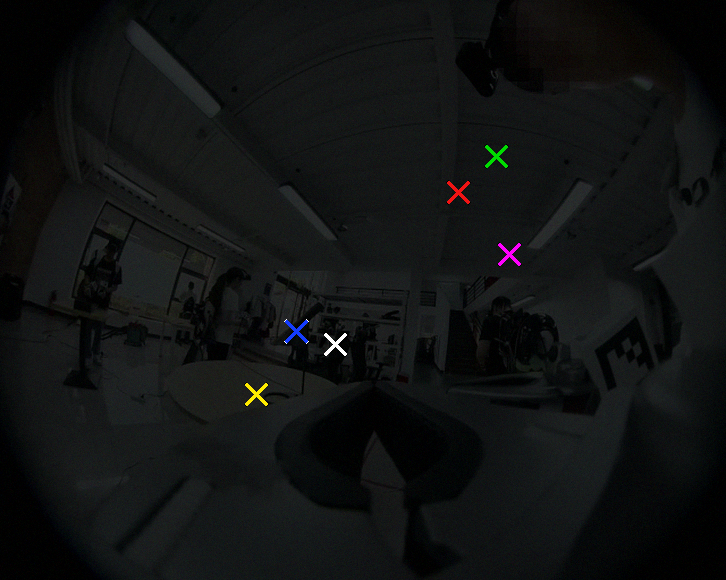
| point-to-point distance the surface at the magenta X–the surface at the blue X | 10.7 feet |
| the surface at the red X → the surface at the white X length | 7.3 feet |
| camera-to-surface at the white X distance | 6.8 feet |
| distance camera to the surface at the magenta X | 7.6 feet |
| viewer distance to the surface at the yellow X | 2.0 feet |
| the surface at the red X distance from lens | 4.9 feet |
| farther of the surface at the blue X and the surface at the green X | the surface at the green X |
